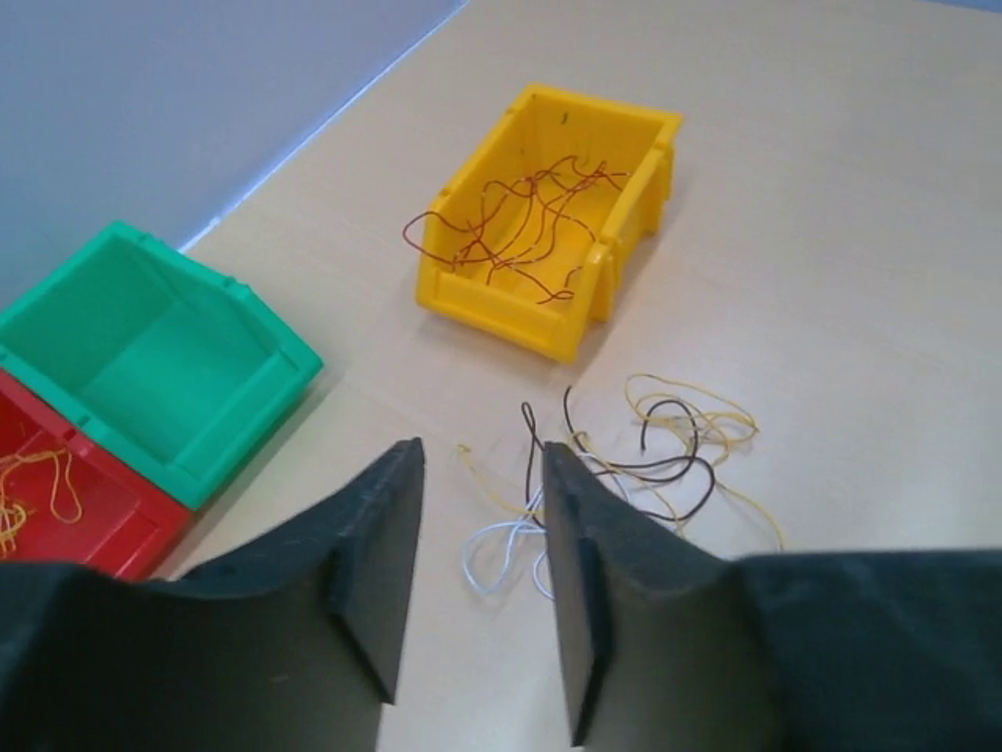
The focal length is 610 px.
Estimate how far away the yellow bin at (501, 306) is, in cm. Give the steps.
True size: about 13.2 cm
Opposite edges: (457, 173), (636, 246)
Size in the image = sqrt((636 - 457)^2 + (246 - 173)^2) = 193 px
Depth = focal length * true size / size in the image = 610 * 13.2 / 193 = 41.7 cm
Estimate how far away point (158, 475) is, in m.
0.347
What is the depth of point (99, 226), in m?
0.463
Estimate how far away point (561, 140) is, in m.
0.460
